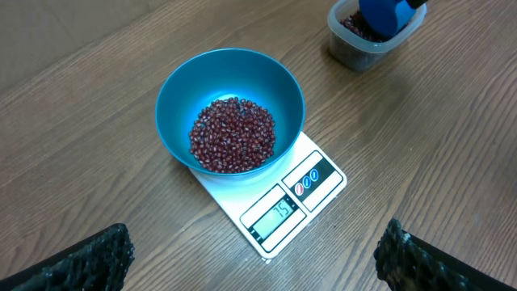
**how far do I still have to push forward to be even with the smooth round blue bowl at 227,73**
About 29.3 cm along the axis.

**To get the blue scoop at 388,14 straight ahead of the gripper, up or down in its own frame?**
It's up.

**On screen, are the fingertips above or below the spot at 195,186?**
The fingertips appear below the spot at 195,186 in the 2D image.

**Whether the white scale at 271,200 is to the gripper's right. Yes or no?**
Yes

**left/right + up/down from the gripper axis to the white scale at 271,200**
Shift 1.5 cm right and 13.6 cm down.

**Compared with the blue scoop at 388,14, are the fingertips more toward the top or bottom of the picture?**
The fingertips are closer to the bottom edge than the blue scoop at 388,14.

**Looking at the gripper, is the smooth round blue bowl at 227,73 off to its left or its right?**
left

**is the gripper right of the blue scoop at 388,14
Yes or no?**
No

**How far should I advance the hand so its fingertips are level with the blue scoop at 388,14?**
35.4 cm from the fingertips.

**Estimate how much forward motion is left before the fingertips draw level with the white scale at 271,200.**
19.8 cm more.

